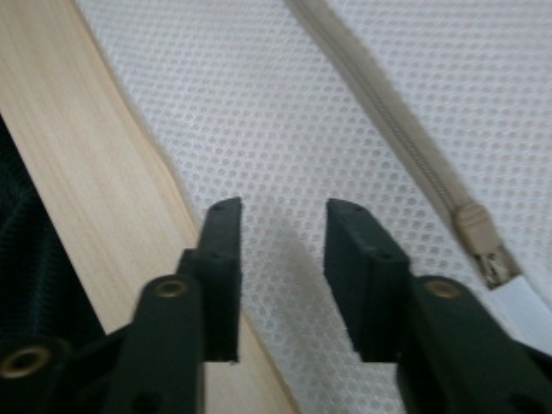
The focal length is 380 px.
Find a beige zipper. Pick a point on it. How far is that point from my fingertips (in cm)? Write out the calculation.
Where the fingertips would meet: pixel (280, 228), depth ~ 11.2 cm
Beige zipper: pixel (463, 214), depth ~ 12.7 cm
Forward = object depth - fingertip depth = 12.7 - 11.2 = 1.5 cm
Right of the fingertips ~ 6.3 cm
Down from the fingertips ~ -0.4 cm
Straight-line distance = sqrt(forward**2 + right**2 + down**2) = sqrt(1.5**2 + 6.3**2 + (-0.4)**2) = 6.5 cm
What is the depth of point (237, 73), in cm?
14.7
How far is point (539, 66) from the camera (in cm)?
13.2
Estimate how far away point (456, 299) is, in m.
0.063
